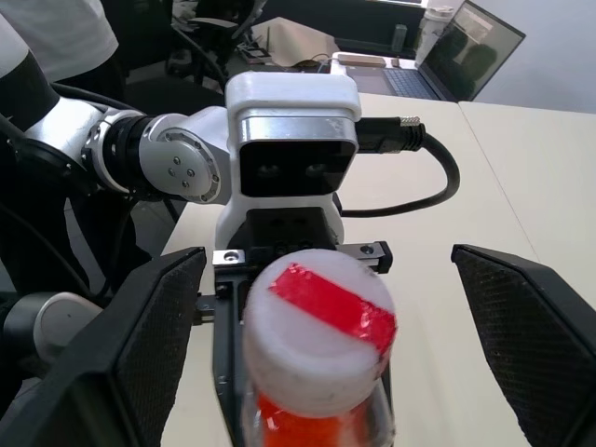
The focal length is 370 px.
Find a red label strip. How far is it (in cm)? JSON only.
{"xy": [321, 298], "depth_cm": 9.1}
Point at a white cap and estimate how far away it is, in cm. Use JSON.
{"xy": [315, 370], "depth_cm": 8.2}
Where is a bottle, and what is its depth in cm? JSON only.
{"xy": [321, 325], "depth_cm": 8.8}
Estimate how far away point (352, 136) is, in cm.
12.5
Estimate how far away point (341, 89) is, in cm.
13.0
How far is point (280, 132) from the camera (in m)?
0.120
